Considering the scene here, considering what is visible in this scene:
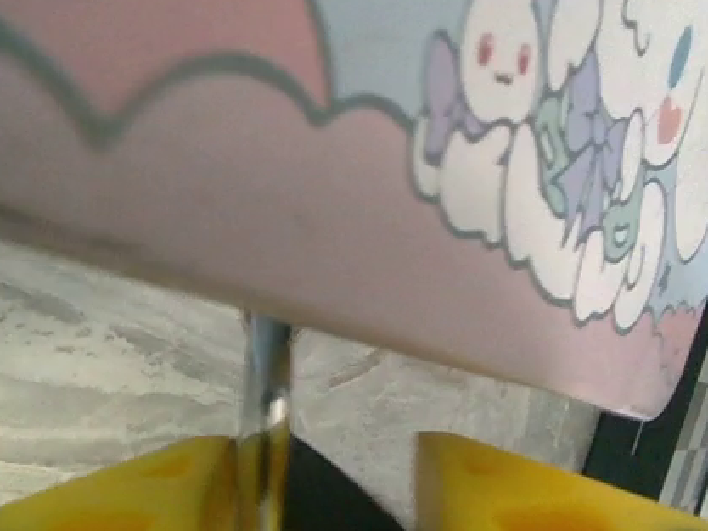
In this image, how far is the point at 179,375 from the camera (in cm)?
13.4

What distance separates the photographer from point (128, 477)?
0.076 metres

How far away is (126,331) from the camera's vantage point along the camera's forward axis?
120 mm

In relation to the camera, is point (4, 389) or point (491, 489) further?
point (4, 389)

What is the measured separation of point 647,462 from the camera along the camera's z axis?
379 millimetres

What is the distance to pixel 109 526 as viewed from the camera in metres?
0.071

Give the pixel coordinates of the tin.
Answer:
[270,31]

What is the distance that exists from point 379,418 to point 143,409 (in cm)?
8.8

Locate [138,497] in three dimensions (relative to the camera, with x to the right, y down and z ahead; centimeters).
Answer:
(-2.3, 2.5, 7.2)

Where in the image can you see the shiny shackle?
[267,406]

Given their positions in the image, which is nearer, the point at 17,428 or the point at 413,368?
the point at 17,428

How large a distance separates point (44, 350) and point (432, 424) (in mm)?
148

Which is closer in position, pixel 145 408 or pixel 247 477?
pixel 247 477

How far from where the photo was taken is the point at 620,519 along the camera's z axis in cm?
6.9

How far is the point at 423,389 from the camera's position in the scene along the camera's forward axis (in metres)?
0.217

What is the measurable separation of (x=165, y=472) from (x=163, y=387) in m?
0.055

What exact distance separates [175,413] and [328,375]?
0.049 meters

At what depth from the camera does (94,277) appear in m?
0.112

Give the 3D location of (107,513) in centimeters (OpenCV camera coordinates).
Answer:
(-2.6, 2.6, 7.1)
